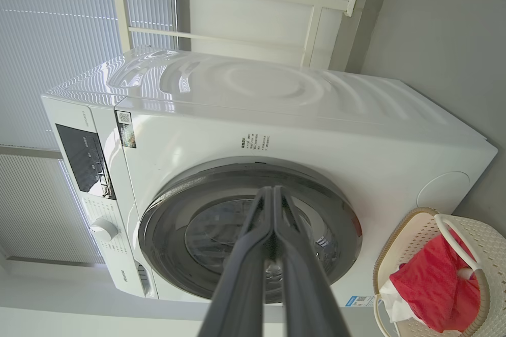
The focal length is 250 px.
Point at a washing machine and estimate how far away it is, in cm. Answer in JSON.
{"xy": [189, 127], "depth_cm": 41.0}
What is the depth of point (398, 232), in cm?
54.5
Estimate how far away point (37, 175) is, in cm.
158.8
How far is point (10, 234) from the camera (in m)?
1.871
